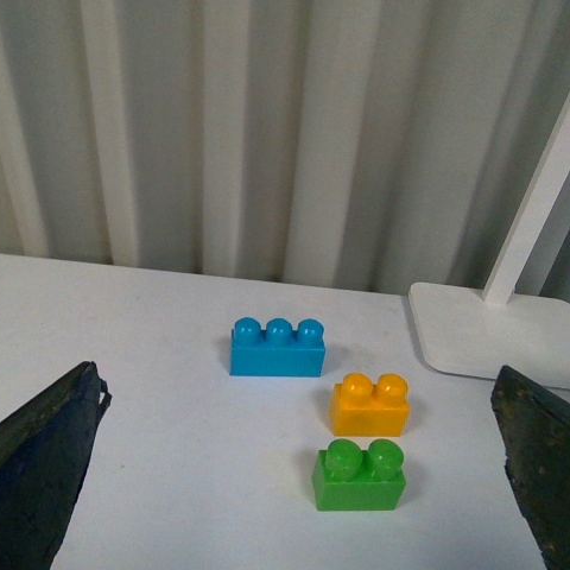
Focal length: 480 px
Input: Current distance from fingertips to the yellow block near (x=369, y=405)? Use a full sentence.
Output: Right now, the yellow block near (x=369, y=405) is 34.8 cm from the gripper tips.
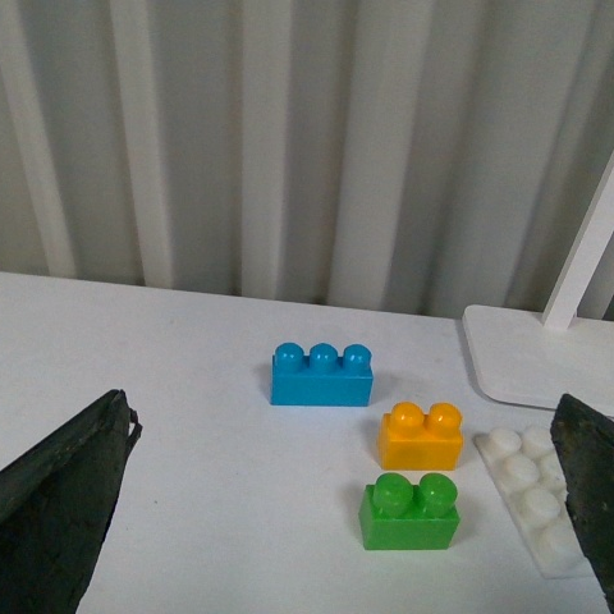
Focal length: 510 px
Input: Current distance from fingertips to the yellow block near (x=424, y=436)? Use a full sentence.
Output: Right now, the yellow block near (x=424, y=436) is 35.0 cm from the gripper tips.
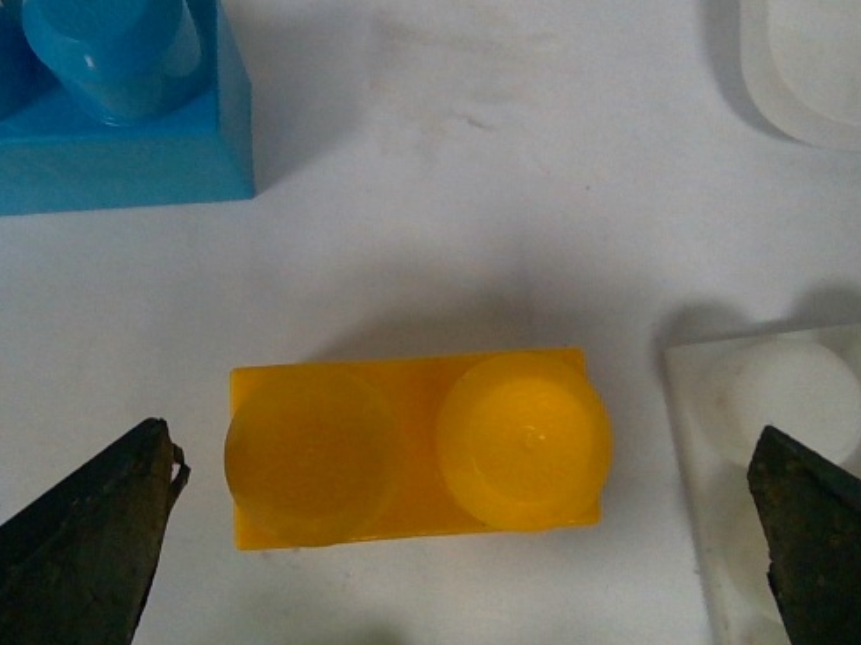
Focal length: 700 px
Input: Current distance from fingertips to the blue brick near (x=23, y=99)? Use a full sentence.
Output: Right now, the blue brick near (x=23, y=99) is 9.9 cm from the gripper tips.
